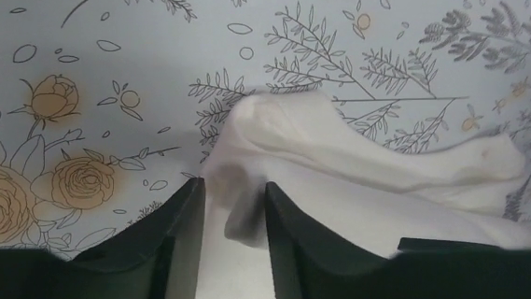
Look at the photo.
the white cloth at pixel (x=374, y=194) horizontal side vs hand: right
